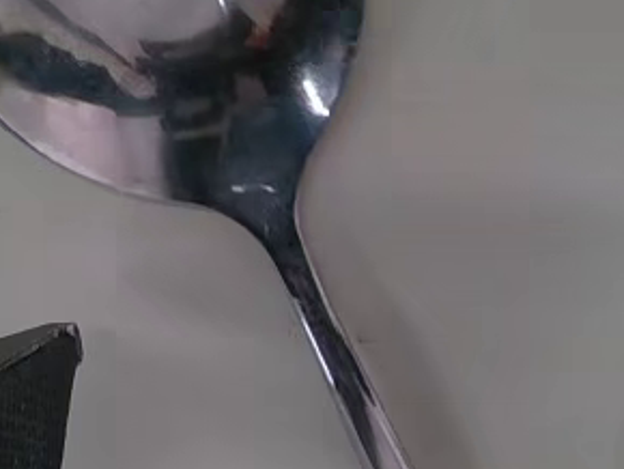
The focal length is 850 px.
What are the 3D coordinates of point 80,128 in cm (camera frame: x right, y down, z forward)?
(-3.0, -1.4, 10.7)

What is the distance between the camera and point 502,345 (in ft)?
0.405

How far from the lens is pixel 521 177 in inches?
4.75

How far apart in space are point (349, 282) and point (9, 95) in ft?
0.169

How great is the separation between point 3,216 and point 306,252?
41 millimetres

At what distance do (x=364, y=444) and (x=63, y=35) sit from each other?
0.069m

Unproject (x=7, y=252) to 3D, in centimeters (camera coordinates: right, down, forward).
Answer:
(-4.1, 0.2, 11.1)

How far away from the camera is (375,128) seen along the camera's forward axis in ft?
0.380

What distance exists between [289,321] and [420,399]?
23 millimetres

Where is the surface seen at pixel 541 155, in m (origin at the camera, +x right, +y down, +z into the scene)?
(0.031, -0.011, 0.120)

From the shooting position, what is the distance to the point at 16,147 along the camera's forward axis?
10.7 cm

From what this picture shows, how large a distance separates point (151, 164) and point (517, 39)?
0.051 metres

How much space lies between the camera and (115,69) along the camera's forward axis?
106mm

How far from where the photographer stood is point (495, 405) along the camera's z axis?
0.124 meters

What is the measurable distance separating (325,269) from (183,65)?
3.4 centimetres

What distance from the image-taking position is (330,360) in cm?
12.1

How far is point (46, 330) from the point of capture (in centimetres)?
9.3

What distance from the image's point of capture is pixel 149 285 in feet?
0.378
